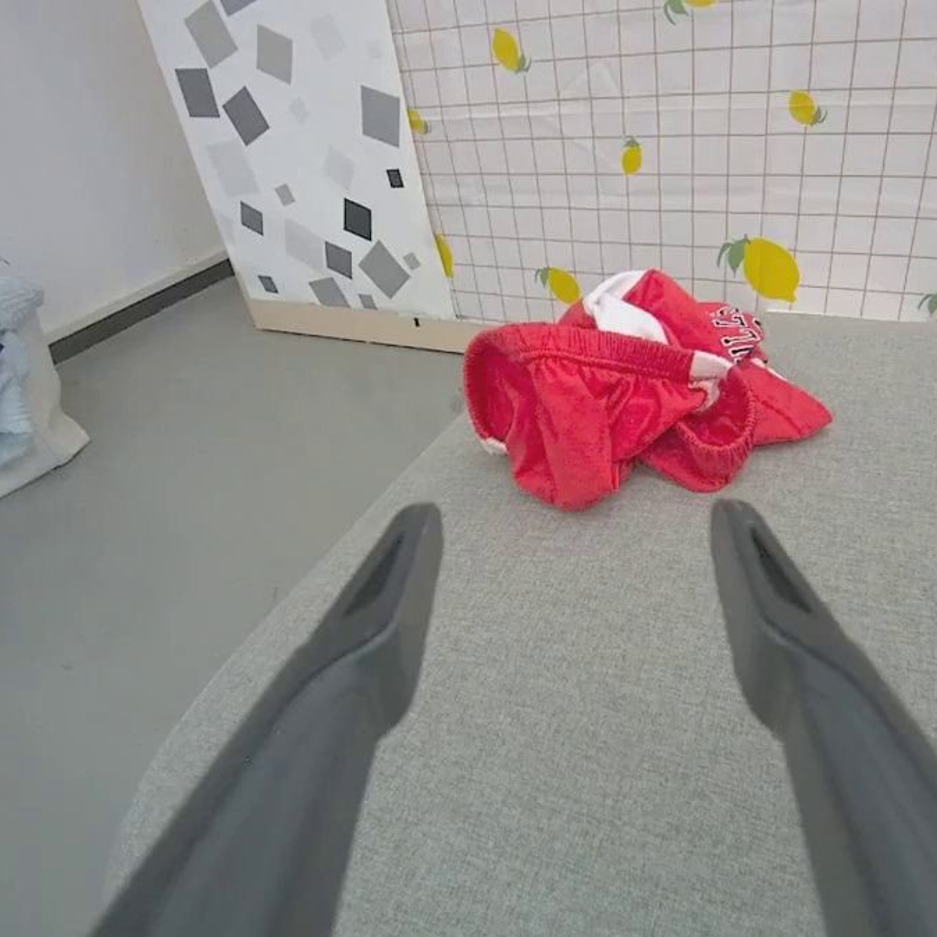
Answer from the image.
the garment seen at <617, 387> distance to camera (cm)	34
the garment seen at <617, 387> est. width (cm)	16
